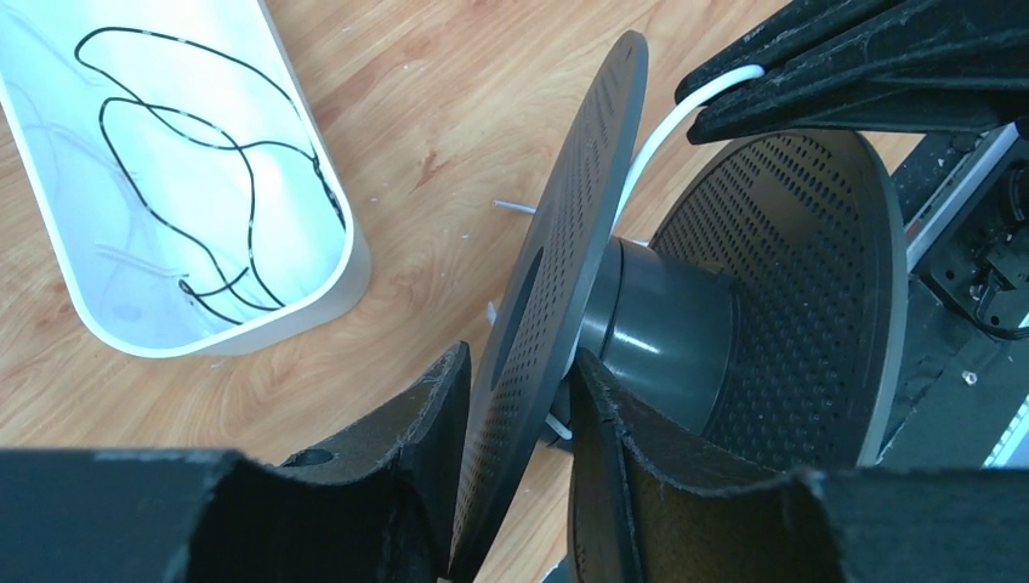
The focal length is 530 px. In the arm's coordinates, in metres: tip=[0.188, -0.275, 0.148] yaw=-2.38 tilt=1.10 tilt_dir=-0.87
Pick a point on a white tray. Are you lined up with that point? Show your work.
White tray: at (134, 264)
Where the gripper would land if lowered vertically: (519, 358)
Error right in the image ~ -0.161 m
Error up in the image ~ 0.046 m
Image right, in the arm's axes = (cos(yaw), sin(yaw)) = (cos(-2.38), sin(-2.38)) = (-0.724, -0.690)
Image up, in the arm's axes = (-sin(yaw), cos(yaw)) = (0.690, -0.724)
Move = error right * image right + error up * image up = -0.161 * (-0.724, -0.690) + 0.046 * (0.690, -0.724) = (0.148, 0.078) m
Target = tip + move = (0.188, -0.275) + (0.148, 0.078) = (0.336, -0.197) m
Distance to move = sqrt(0.148**2 + 0.078**2) = 0.167 m
Lined up (within 0.02 m)? 0.167 >= 0.02, so no
